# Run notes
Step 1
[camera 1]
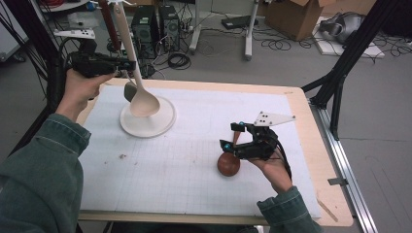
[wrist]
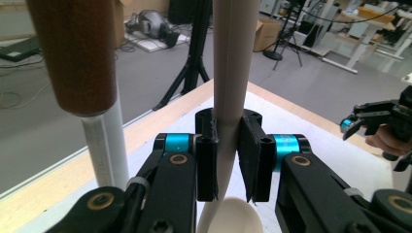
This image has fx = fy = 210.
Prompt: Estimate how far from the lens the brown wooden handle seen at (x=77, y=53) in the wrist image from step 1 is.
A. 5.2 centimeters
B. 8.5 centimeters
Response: A

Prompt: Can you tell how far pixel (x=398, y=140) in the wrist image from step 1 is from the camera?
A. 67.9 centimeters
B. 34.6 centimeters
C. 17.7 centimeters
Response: B

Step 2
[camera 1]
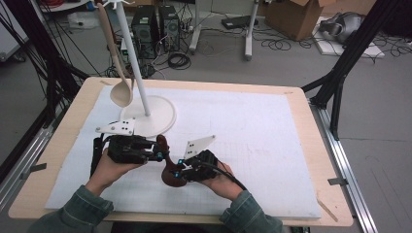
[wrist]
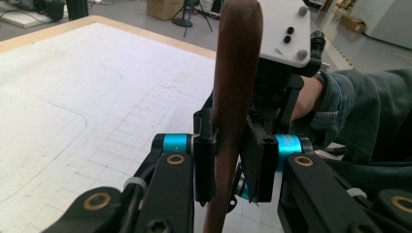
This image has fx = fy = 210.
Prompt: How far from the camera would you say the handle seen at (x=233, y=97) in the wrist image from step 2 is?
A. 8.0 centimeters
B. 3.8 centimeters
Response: A

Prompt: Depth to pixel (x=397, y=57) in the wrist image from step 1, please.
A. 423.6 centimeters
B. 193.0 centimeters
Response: A

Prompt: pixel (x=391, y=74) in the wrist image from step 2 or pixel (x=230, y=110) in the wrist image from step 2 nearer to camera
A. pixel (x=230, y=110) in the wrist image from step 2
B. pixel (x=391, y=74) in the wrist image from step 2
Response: A

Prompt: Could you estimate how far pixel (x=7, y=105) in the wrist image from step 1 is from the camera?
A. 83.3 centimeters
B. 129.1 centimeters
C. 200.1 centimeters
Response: B

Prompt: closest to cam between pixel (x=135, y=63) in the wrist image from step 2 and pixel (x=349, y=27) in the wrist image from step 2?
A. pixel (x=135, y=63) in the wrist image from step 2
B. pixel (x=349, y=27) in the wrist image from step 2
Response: A

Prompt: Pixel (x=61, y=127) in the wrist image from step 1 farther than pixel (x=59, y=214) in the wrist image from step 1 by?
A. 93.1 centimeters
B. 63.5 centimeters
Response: A

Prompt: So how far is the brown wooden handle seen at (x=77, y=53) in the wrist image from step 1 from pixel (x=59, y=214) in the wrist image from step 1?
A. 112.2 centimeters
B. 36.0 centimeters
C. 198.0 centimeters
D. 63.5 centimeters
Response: B

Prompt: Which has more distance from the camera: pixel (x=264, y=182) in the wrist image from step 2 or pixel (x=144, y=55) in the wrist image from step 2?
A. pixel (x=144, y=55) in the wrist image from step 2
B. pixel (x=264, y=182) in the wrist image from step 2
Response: A

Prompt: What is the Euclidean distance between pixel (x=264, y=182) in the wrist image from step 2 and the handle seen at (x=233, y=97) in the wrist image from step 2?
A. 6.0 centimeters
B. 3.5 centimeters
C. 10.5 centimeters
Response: B

